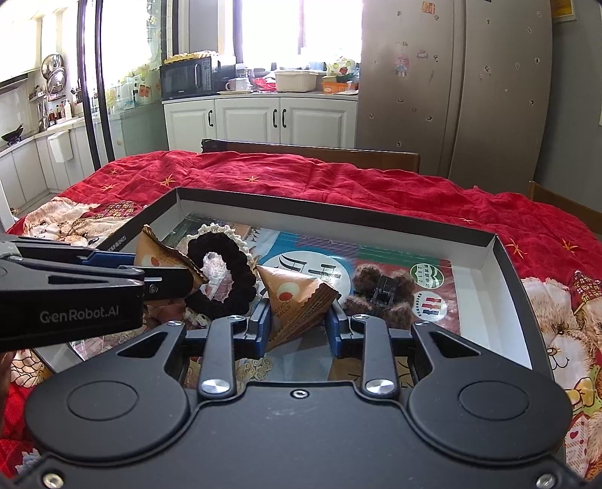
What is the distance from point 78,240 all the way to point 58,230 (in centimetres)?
6.2

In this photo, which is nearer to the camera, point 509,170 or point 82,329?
point 82,329

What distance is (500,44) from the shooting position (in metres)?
0.73

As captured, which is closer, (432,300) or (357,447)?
(357,447)

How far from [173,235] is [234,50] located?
212.6 centimetres

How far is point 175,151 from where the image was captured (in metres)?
0.48

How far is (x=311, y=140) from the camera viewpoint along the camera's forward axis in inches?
62.33

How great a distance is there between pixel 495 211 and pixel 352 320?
0.33 meters

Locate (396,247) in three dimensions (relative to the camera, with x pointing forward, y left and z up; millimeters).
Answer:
(234, -85, -9)

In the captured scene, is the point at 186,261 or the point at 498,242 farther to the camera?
the point at 498,242

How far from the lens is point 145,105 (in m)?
1.70

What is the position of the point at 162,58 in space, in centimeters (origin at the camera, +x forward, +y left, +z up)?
(167.0, 107.1, 139.1)

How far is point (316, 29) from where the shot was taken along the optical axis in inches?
61.76

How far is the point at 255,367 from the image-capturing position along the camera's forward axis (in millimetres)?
148

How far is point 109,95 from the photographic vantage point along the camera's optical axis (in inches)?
52.90

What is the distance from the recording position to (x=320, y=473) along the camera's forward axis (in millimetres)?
33

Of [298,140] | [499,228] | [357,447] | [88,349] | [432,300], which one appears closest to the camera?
[357,447]

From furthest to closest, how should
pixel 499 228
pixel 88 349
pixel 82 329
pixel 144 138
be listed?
pixel 144 138, pixel 499 228, pixel 88 349, pixel 82 329

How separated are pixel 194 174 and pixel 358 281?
31.8 cm

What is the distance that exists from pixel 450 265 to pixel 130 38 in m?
2.23

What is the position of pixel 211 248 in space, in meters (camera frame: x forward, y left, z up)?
(0.190, 0.062, -0.008)

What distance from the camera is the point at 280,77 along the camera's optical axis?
151.2 cm

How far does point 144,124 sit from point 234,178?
6.253ft
